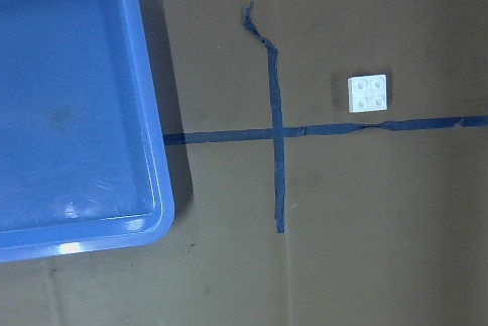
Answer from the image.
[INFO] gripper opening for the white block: 0.035 meters.
